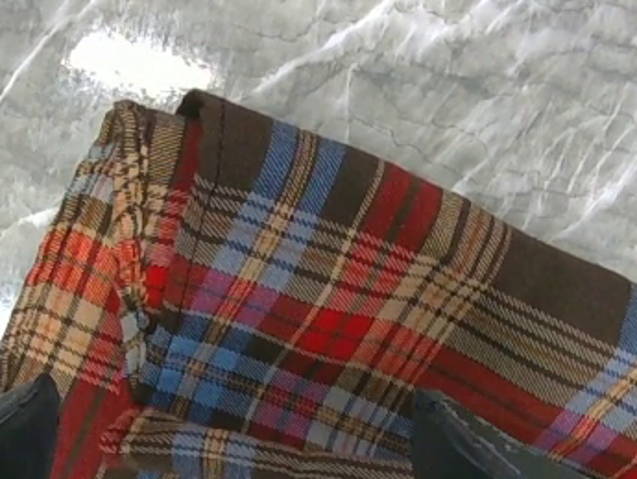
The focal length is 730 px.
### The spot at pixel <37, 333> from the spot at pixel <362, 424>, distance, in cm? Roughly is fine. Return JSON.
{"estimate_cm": 10}

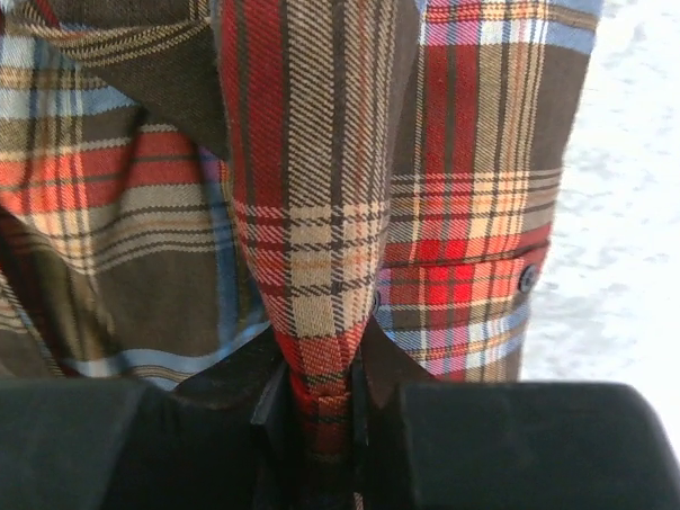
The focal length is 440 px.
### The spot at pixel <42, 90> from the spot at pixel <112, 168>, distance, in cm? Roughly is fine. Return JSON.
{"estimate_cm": 3}

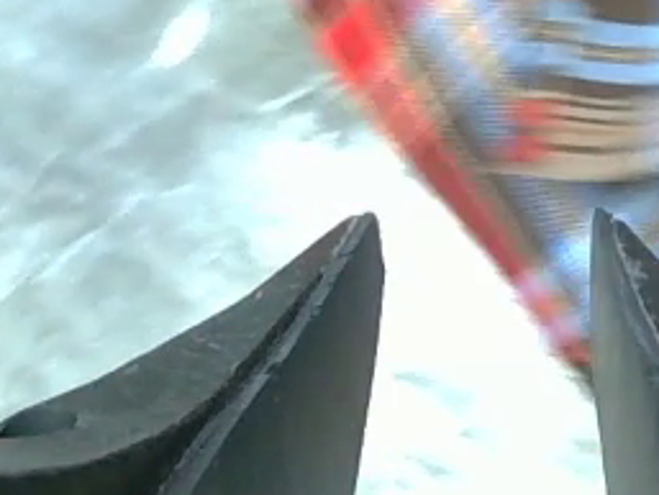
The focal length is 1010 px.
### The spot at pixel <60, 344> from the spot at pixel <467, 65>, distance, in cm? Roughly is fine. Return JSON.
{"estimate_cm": 20}

